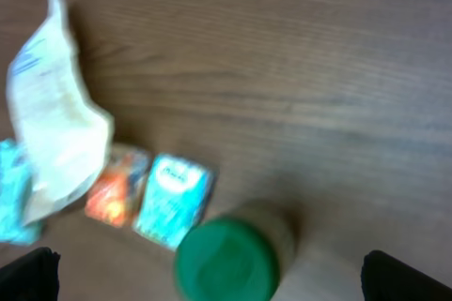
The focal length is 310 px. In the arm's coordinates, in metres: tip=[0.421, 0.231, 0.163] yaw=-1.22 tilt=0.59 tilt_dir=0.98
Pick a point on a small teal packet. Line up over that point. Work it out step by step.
Small teal packet: pixel (6, 231)
Going straight down, the gripper lands at: (293, 202)
Error right in the picture ≈ -0.329 m
Error up in the picture ≈ -0.048 m
Picture right, in the arm's axes = (cos(yaw), sin(yaw)) = (cos(-1.22), sin(-1.22)) = (0.344, -0.939)
Picture up, in the arm's axes = (-sin(yaw), cos(yaw)) = (0.939, 0.344)
Move = error right · picture right + error up · picture up = -0.329 · (0.344, -0.939) + (-0.048) · (0.939, 0.344) = (-0.158, 0.292) m
New position = tip + move = (0.421, 0.231) + (-0.158, 0.292) = (0.263, 0.523) m
Length of the move = √((-0.158)² + 0.292²) = 0.332 m
Lined up to begin with (within 0.02 m)? 0.332 ≥ 0.02, so no
